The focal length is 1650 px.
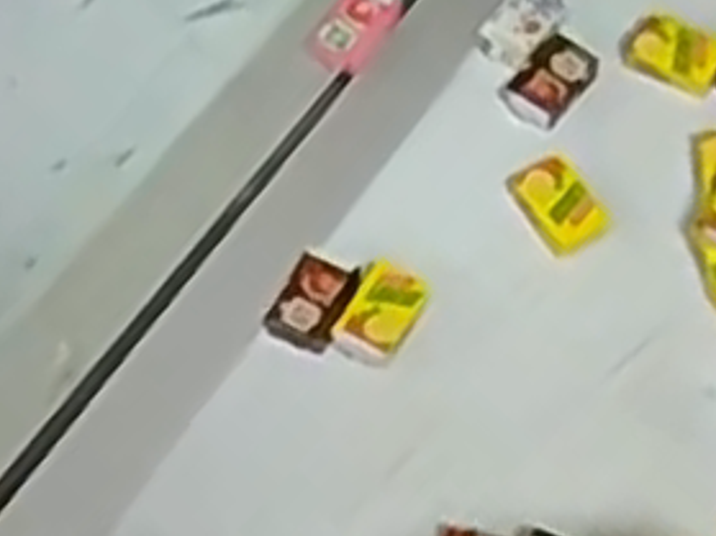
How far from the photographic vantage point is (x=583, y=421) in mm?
429

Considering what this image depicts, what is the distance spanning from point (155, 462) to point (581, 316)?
0.119 m

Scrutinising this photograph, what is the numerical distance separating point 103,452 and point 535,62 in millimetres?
165

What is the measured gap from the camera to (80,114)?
481mm

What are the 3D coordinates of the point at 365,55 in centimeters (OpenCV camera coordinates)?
(0.2, -6.2, 48.4)

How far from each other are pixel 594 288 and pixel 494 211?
0.115ft

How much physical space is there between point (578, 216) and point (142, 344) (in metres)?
0.122

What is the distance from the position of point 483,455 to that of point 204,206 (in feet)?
0.349

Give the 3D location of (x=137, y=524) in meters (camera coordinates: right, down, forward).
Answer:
(-0.055, 0.064, 0.411)

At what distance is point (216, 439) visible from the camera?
0.423m

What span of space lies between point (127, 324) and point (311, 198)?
0.206 feet

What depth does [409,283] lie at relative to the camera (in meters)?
0.433

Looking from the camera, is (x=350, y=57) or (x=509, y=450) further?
(x=350, y=57)

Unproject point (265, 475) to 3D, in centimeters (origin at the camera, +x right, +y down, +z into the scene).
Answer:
(-2.4, 5.3, 41.9)

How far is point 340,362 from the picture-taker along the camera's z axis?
0.431 m

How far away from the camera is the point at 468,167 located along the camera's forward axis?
45.9 cm

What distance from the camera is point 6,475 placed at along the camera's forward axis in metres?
0.419

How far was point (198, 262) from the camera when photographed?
45.1 cm

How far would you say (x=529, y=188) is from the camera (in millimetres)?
451

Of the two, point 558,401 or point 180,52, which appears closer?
point 558,401

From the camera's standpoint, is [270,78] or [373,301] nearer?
[373,301]
